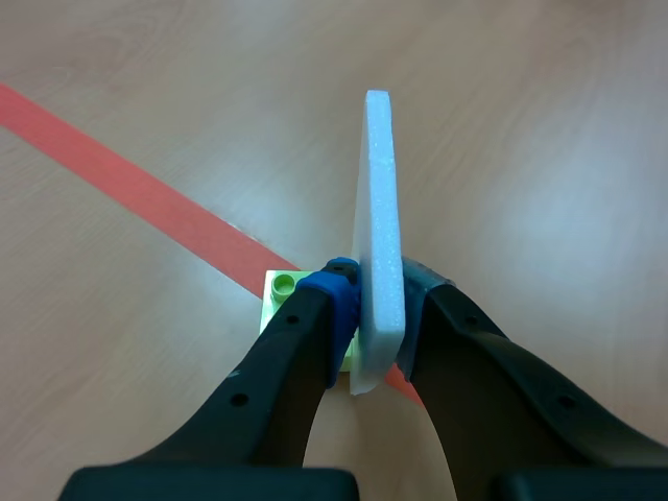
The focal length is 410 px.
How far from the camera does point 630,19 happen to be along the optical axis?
0.259 metres

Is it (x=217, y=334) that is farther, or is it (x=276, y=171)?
(x=276, y=171)

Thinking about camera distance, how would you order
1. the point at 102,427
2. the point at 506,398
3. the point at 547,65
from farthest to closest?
the point at 547,65, the point at 102,427, the point at 506,398

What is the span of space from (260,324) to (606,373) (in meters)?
0.134

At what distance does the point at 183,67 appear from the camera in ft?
0.737

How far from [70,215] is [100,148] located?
0.039m

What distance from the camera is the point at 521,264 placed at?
0.175 m

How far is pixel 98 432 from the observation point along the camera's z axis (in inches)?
5.50

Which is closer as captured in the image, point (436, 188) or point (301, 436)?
point (301, 436)

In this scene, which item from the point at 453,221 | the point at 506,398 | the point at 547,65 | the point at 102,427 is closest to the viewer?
the point at 506,398

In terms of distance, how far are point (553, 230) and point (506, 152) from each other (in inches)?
1.84

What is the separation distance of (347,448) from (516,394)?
0.289 feet

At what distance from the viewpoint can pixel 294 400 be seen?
78mm

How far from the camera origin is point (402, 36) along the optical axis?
0.799 ft

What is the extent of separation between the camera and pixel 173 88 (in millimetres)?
217

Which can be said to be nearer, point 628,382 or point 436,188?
point 628,382

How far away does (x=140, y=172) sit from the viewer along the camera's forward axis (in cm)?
19.1

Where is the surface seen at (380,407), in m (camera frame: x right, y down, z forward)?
(0.015, 0.053, 0.146)

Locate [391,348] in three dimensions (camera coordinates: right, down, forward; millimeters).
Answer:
(12, 20, 92)

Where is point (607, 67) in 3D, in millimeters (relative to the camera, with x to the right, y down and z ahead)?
(158, -112, 237)

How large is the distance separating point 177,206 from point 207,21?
13.3 centimetres

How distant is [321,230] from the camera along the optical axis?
0.590 feet
